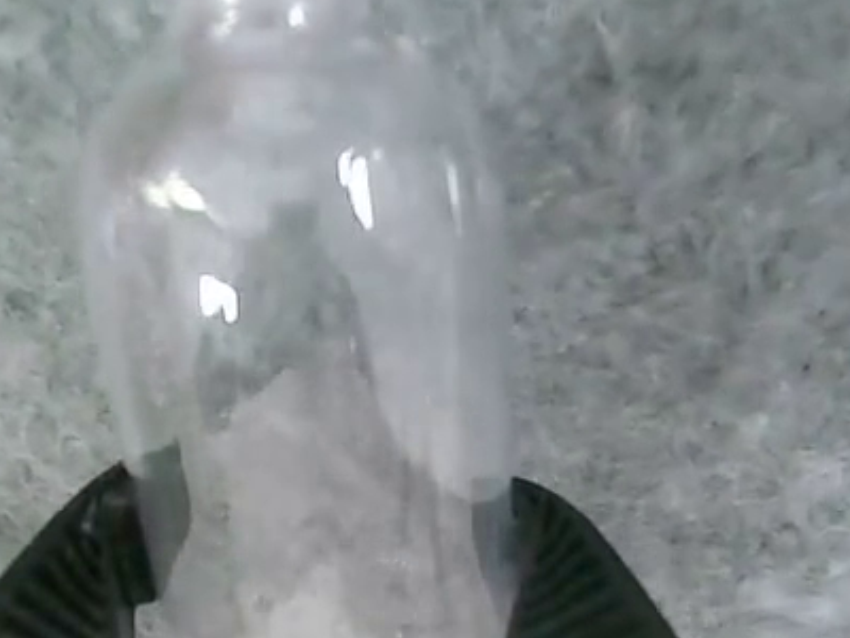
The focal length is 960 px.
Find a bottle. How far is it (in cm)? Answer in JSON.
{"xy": [292, 196], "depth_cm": 12.1}
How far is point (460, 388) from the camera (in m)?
0.14
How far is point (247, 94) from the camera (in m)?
0.12
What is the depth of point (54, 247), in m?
0.14
